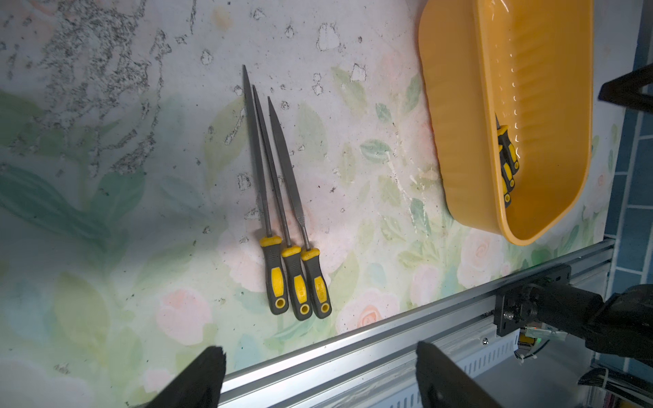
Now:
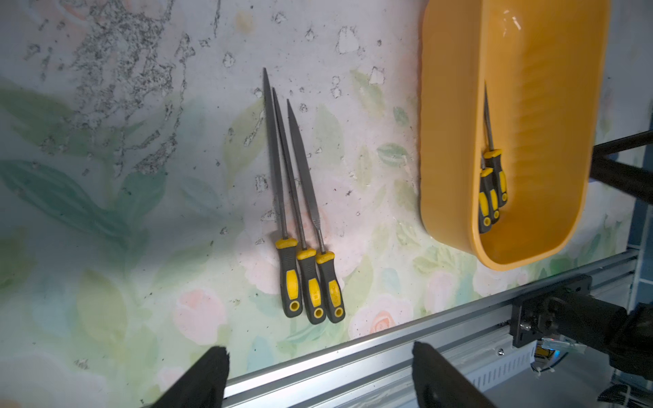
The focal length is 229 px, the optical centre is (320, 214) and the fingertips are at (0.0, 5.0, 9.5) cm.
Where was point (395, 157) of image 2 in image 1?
[378, 153]
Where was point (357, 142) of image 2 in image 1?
[340, 139]
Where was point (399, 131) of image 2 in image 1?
[381, 128]
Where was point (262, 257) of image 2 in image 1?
[247, 256]
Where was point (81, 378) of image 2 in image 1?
[62, 383]
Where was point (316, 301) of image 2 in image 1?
[302, 297]
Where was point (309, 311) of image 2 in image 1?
[295, 307]
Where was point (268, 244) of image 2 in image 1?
[252, 243]
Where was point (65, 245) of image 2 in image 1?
[40, 249]
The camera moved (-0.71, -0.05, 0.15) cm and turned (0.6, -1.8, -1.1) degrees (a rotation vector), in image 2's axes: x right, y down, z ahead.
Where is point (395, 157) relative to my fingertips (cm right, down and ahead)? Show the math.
In image 1: (378, 153)
Lens distortion: small
With the camera's turn undone = (378, 153) rotated by (-0.6, 1.8, 1.1) degrees = (387, 156)
Disparity in x = 387 - 395 = -8 px, too small to triangulate
Depth: about 21.2 cm
Right of the camera: about 7.0 cm
Down from the camera: about -4.9 cm
Offset = (right, down, depth) - fingertips = (7.0, -4.9, 21.2) - (0.0, 5.0, 9.5) = (7.0, -9.9, 11.7) cm
Between the fingers? no
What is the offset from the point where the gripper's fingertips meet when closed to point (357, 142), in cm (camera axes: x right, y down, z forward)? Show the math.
In image 1: (340, 139)
Lens distortion: small
With the camera's turn undone = (340, 139) rotated by (-0.6, 1.8, 1.1) degrees = (349, 142)
Disparity in x = 349 - 357 = -8 px, too small to triangulate
Depth: about 19.6 cm
Right of the camera: about 3.1 cm
Down from the camera: about -5.7 cm
Offset = (right, down, depth) - fingertips = (3.1, -5.7, 19.6) - (0.0, 5.0, 9.5) = (3.1, -10.7, 10.1) cm
Between the fingers? no
